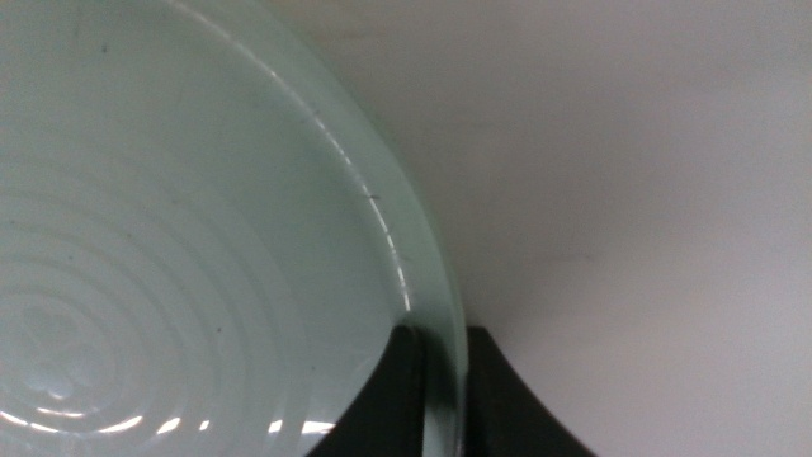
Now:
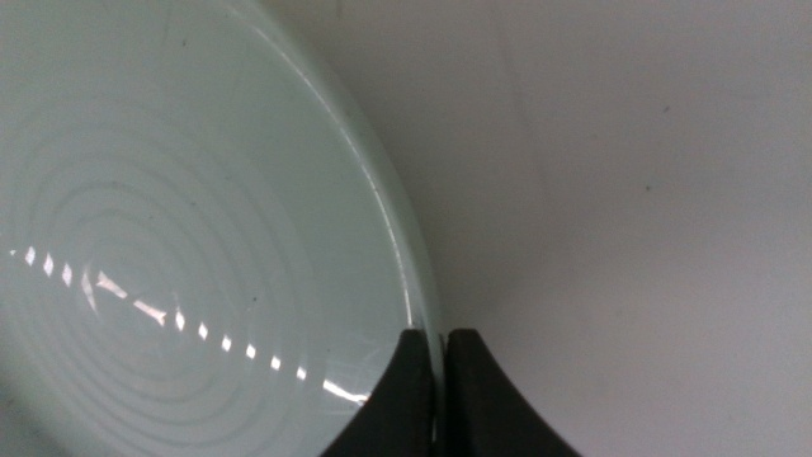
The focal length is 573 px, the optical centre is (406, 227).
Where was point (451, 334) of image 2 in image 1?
moved
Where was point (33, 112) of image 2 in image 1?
out of view
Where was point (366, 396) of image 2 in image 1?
on the gripper
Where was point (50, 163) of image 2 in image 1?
out of view
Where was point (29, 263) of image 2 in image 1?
out of view
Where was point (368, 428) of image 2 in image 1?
on the gripper
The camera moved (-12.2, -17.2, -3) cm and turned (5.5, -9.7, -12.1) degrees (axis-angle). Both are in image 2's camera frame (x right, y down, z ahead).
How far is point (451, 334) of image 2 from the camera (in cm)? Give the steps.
In image 1: it moved, so can't triangulate
Estimated depth ≈ 11.7 cm
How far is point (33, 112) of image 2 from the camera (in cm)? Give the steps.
In image 1: out of view, so can't triangulate
Estimated depth ≈ 15.0 cm
